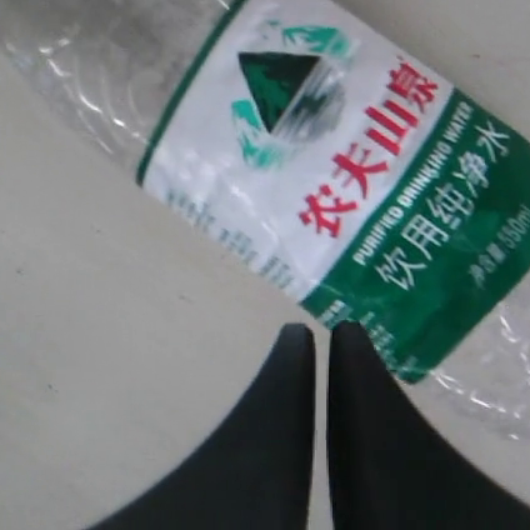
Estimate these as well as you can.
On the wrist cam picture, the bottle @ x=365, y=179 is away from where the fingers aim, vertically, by 25 mm up.
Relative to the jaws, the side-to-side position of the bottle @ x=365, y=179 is 11 mm to the right.
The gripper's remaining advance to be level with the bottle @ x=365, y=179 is 42 mm.
